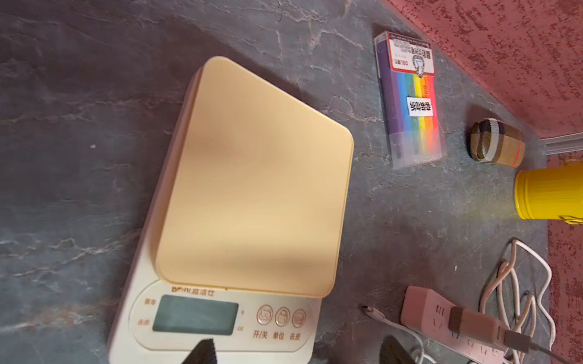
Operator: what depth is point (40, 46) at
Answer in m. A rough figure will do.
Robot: Point (40, 46) sits about 0.15m away.
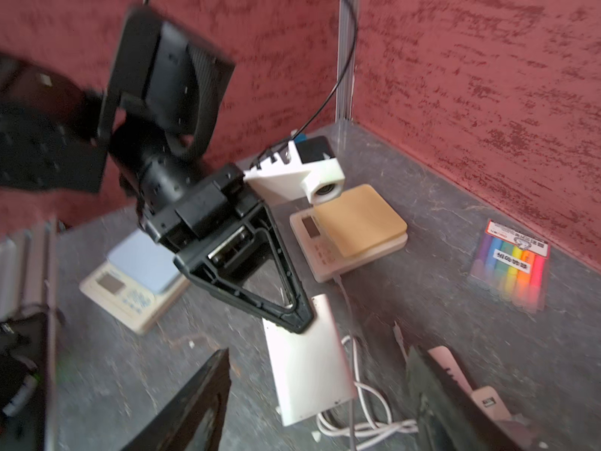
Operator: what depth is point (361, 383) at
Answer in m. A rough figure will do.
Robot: Point (361, 383) sits about 0.31m away.
